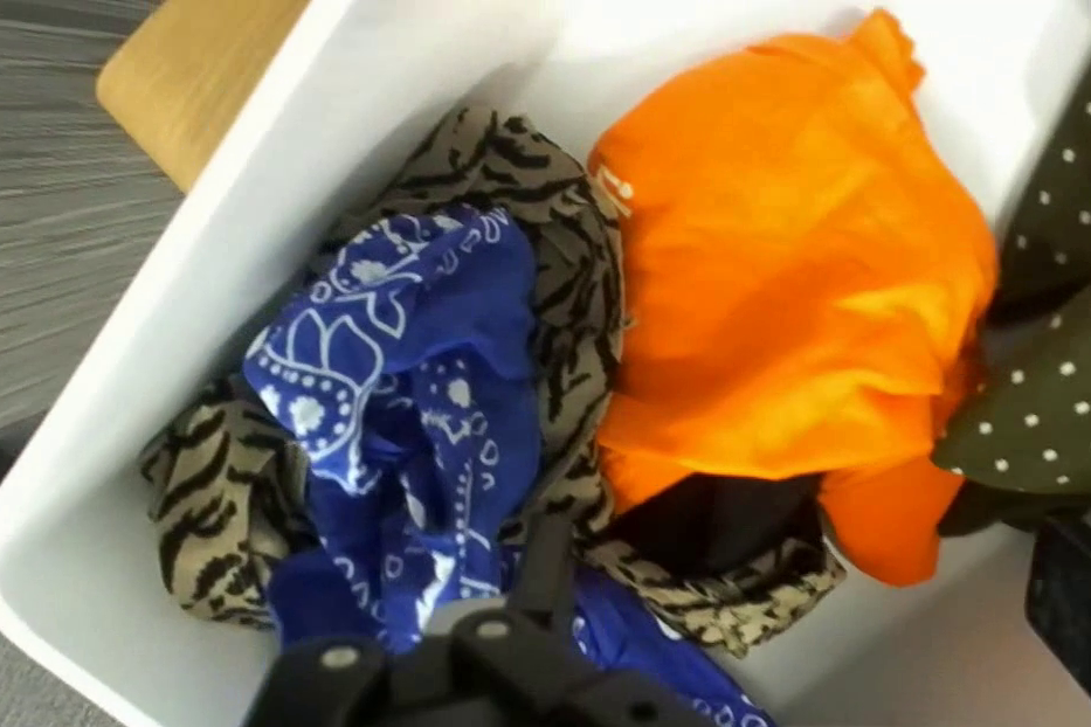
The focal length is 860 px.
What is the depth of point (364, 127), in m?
0.224
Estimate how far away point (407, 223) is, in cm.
25.0
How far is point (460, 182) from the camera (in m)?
0.274
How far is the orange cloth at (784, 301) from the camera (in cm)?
28.0
